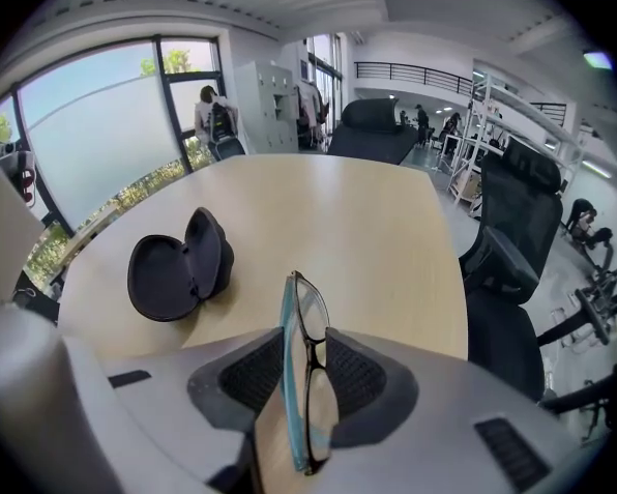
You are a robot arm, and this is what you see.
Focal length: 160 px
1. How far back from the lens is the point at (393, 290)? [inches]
6.6
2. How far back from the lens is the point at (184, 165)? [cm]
165.6
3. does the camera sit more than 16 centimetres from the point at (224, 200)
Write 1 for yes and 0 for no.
1
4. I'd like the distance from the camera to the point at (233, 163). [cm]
66.3
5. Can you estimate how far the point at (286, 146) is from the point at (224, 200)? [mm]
2607
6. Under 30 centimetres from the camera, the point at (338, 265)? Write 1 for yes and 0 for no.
1
